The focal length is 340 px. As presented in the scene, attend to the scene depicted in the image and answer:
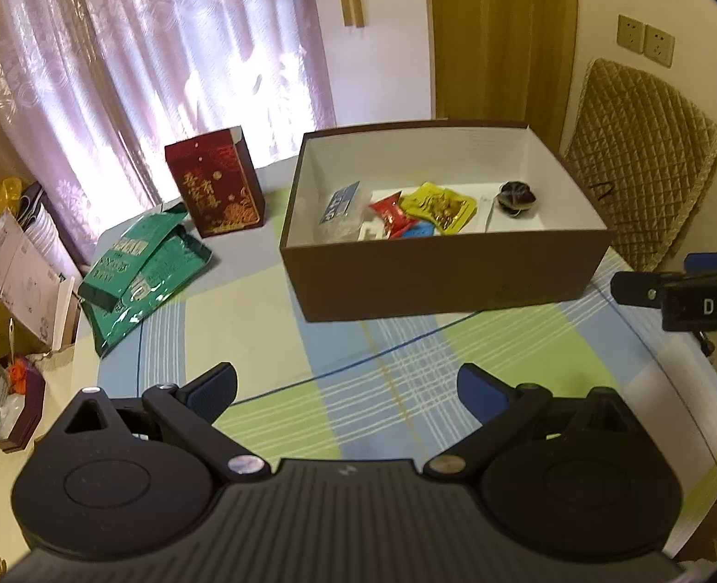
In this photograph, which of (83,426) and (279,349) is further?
(279,349)

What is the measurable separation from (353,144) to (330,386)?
331 millimetres

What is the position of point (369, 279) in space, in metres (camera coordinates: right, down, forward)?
(0.010, -0.012, 0.326)

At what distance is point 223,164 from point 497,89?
2.184ft

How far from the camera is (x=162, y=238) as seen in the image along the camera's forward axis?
1.513ft

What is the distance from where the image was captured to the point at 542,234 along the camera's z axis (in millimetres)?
282

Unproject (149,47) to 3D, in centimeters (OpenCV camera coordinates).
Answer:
(-78.2, -92.1, 86.7)

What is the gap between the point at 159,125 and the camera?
3.619ft

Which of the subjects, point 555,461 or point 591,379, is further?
point 591,379

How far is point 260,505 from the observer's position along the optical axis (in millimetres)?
49

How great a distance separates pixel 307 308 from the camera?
36.3cm

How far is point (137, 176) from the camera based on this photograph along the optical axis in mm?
1170

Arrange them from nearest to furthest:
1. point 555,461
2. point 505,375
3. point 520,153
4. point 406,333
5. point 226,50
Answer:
1. point 555,461
2. point 505,375
3. point 406,333
4. point 520,153
5. point 226,50

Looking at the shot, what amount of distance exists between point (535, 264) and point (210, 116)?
1396 mm

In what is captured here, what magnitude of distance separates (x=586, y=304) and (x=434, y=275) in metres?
0.216

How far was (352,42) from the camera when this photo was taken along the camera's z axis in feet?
2.916

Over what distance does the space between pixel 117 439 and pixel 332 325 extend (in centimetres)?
32.6

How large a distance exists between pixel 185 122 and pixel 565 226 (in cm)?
138.6

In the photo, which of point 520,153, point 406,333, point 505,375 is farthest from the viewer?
point 520,153

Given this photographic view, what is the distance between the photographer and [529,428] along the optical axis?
0.076 metres

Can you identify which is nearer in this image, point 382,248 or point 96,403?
point 96,403

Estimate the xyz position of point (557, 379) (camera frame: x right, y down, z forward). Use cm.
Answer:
(20.9, 9.3, 30.8)

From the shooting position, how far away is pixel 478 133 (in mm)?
444
